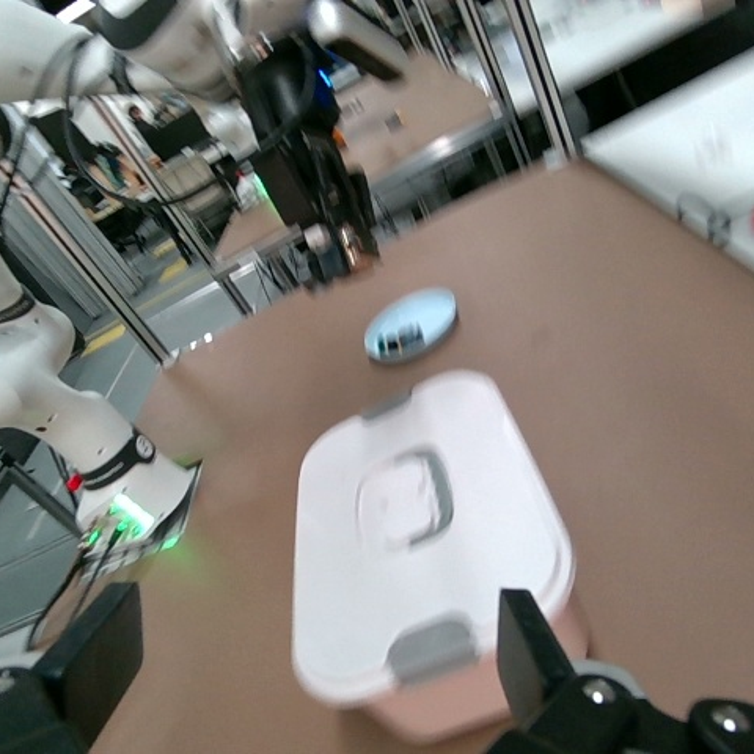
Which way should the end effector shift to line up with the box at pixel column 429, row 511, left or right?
Right.
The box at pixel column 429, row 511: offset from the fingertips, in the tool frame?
Right: 7.2 centimetres, down: 10.3 centimetres and forward: 37.5 centimetres.
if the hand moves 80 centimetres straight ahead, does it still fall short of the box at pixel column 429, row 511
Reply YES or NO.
NO.
